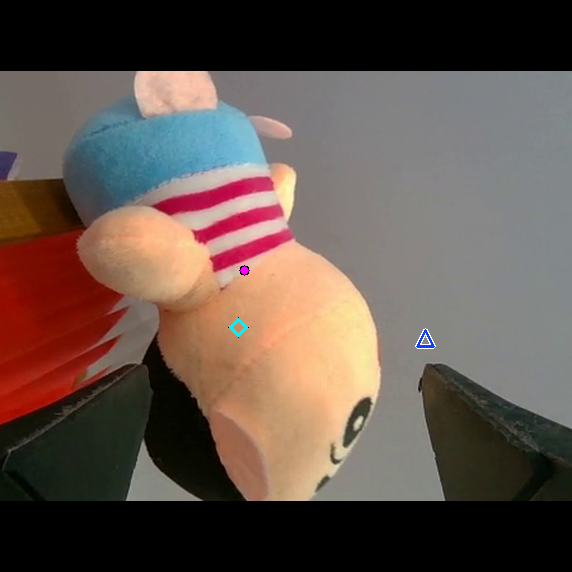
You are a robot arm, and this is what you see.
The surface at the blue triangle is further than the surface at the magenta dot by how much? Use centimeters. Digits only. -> 19.3
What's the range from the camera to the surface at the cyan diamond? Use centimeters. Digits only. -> 16.4
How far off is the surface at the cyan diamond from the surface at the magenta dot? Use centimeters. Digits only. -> 2.2
